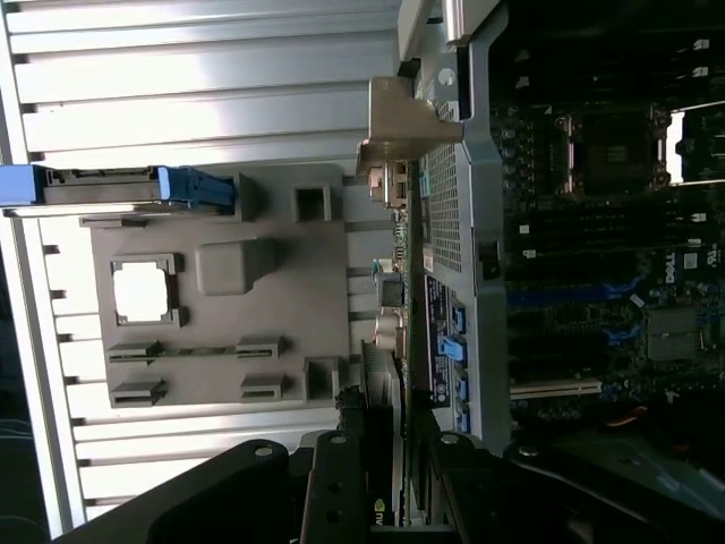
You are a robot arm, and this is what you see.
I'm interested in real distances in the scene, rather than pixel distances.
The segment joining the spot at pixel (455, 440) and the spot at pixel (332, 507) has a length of four centimetres.
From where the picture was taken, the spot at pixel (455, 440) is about eleven centimetres away.
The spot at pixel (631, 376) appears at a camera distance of thirty-nine centimetres.
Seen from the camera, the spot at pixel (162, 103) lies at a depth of thirty-eight centimetres.
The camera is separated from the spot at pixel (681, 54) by thirty-six centimetres.
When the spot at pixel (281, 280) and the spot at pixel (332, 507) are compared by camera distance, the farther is the spot at pixel (281, 280).
